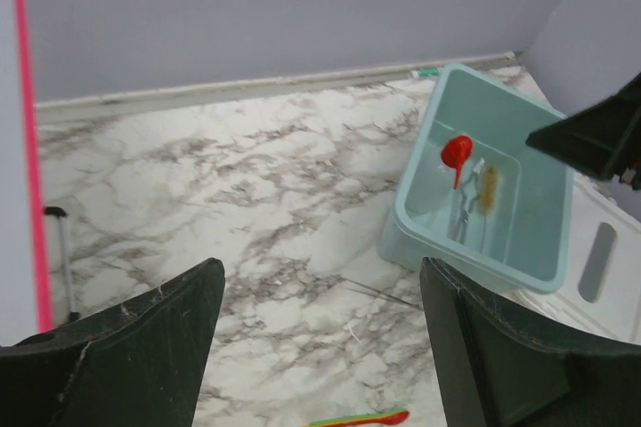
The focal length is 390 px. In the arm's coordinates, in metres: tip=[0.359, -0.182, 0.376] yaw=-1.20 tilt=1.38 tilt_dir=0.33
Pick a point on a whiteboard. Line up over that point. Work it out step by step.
Whiteboard: pixel (4, 270)
Where the gripper would land: (269, 375)
Error right in the image ≈ -0.187 m
Error up in the image ≈ 0.036 m
Image right, in the arm's axes = (cos(yaw), sin(yaw)) = (cos(-1.20), sin(-1.20)) = (0.362, -0.932)
Image up, in the arm's axes = (-sin(yaw), cos(yaw)) = (0.932, 0.362)
Move = error right × image right + error up × image up = -0.187 × (0.362, -0.932) + 0.036 × (0.932, 0.362) = (-0.034, 0.187) m
New position = tip + move = (0.359, -0.182) + (-0.034, 0.187) = (0.325, 0.005) m
Length of the move = √((-0.034)² + 0.187²) = 0.190 m
Lined up before moving (within 0.02 m)? 0.190 ≥ 0.02, so no
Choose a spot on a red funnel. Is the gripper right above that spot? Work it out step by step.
Red funnel: pixel (456, 153)
Where the gripper would land: (269, 375)
Error right in the image ≈ 0.202 m
Error up in the image ≈ 0.246 m
Image right, in the arm's axes = (cos(yaw), sin(yaw)) = (cos(-1.20), sin(-1.20)) = (0.362, -0.932)
Image up, in the arm's axes = (-sin(yaw), cos(yaw)) = (0.932, 0.362)
Move = error right × image right + error up × image up = 0.202 × (0.362, -0.932) + 0.246 × (0.932, 0.362) = (0.302, -0.099) m
New position = tip + move = (0.359, -0.182) + (0.302, -0.099) = (0.661, -0.281) m
Length of the move = √(0.302² + (-0.099)²) = 0.318 m
Lined up (within 0.02 m)? 0.318 ≥ 0.02, so no
